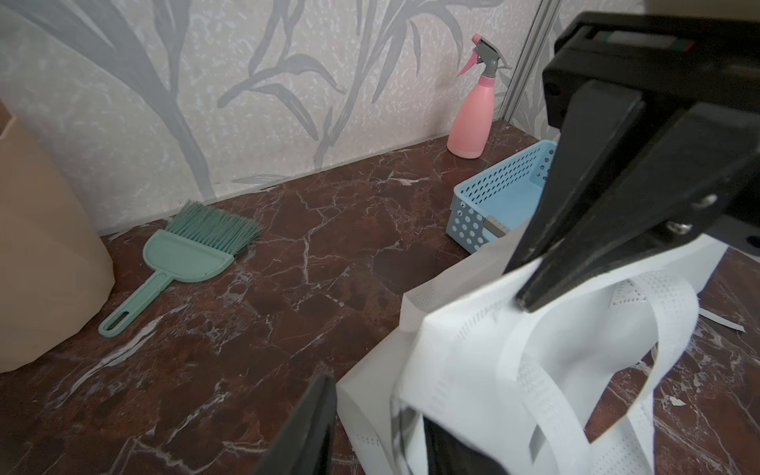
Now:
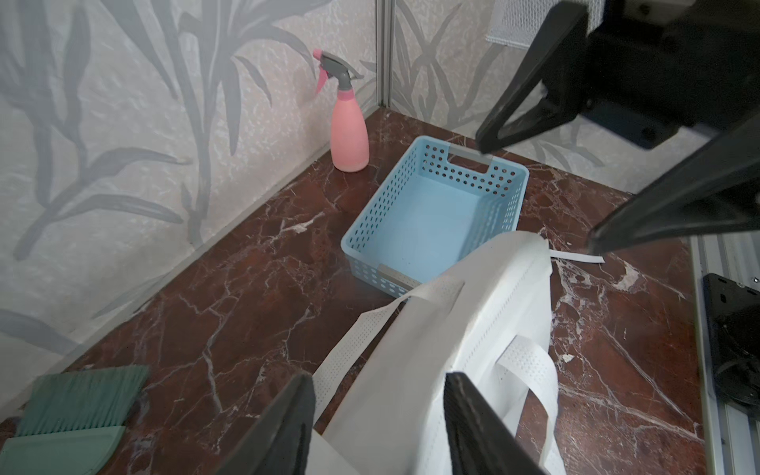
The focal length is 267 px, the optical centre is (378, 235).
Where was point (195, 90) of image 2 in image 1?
[372, 34]
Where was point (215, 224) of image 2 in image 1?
[336, 155]
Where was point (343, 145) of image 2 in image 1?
[466, 128]
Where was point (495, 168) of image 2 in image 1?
hidden
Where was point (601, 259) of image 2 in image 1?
[741, 328]
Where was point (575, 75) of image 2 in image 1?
moved
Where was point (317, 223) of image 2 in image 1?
[421, 183]
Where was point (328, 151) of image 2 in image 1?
[444, 136]
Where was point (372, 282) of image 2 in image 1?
[465, 243]
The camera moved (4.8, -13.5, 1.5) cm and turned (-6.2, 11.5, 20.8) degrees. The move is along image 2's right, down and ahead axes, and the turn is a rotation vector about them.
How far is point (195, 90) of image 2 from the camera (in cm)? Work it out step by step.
Match in image 1: (372, 34)
Lens distortion: small, but non-square pixels can throw off triangulation
Estimated depth ≈ 39.2 cm
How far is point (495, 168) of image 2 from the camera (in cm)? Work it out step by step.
Match in image 1: hidden, so can't triangulate
Estimated depth ≈ 49.5 cm
